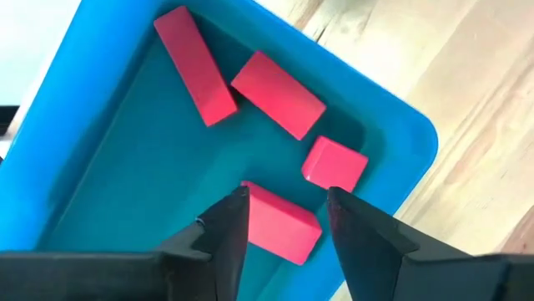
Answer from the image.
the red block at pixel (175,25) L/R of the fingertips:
left
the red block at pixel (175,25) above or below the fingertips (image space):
above
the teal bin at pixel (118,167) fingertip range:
154 mm
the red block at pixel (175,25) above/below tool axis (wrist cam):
73 mm up
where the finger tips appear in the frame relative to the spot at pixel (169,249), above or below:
above
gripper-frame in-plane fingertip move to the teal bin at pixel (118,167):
123 mm left / 23 mm down
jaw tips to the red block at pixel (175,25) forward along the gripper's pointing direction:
91 mm
